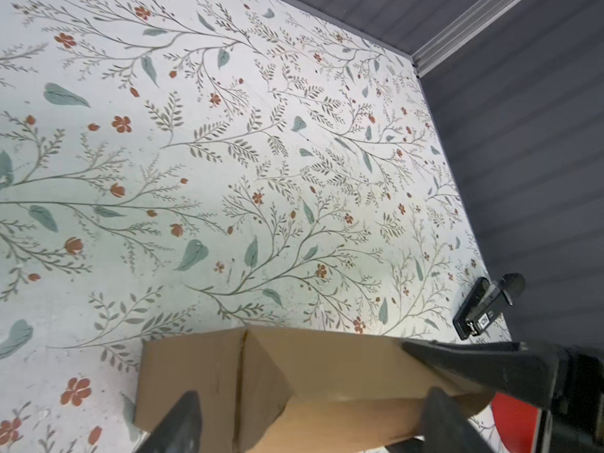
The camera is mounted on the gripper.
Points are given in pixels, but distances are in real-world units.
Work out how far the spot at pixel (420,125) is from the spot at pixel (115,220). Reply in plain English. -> They're about 22.9 inches apart.
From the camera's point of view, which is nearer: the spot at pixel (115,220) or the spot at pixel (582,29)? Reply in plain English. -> The closer one is the spot at pixel (115,220).
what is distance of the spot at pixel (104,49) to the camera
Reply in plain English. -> Close to 12.7 inches.
